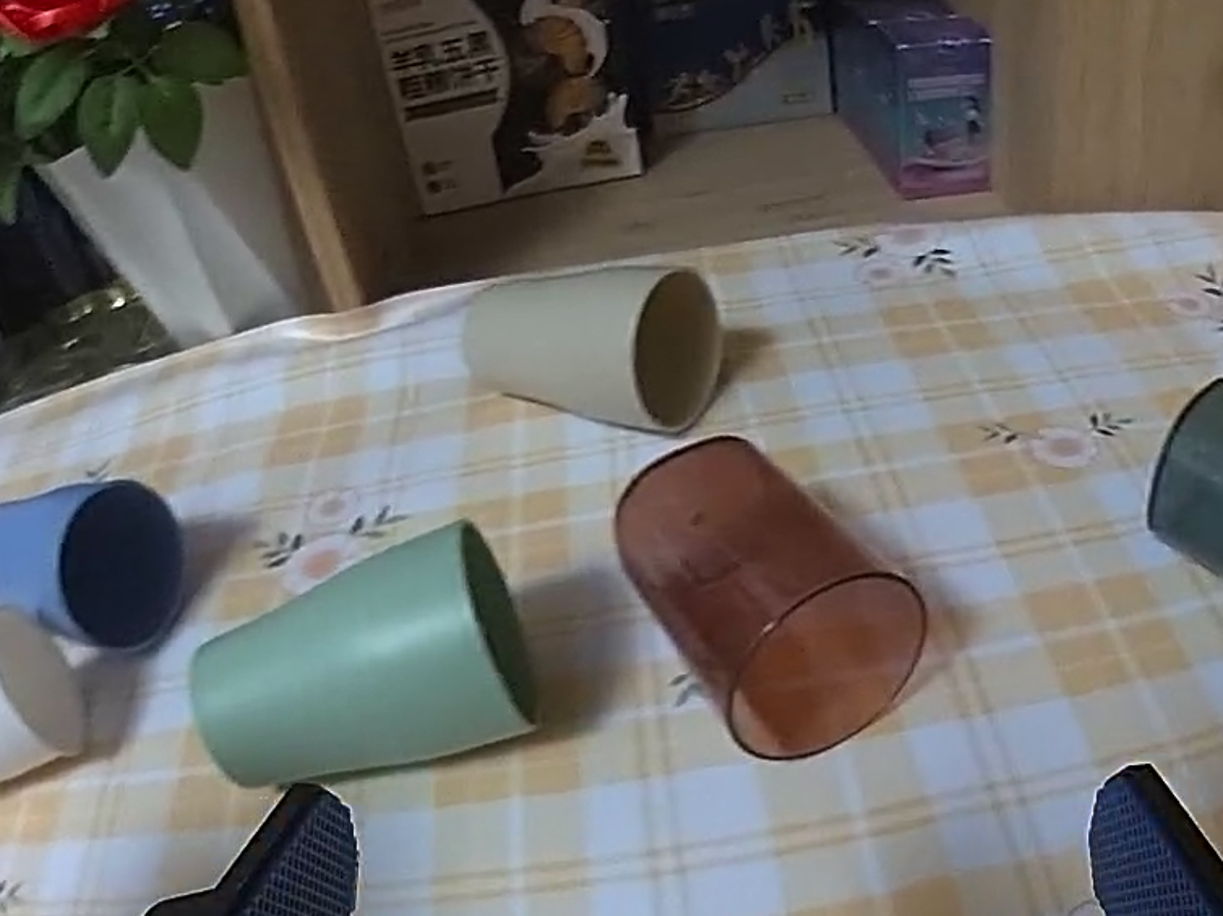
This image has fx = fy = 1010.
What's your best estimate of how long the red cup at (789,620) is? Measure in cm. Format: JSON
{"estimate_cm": 10.6}
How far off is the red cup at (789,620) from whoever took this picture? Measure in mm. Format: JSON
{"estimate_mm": 273}
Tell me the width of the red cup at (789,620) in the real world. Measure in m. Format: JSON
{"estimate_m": 0.061}
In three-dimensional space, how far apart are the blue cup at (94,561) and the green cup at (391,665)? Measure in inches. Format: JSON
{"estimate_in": 7.0}
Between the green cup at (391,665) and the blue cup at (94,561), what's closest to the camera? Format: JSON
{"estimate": "green cup"}
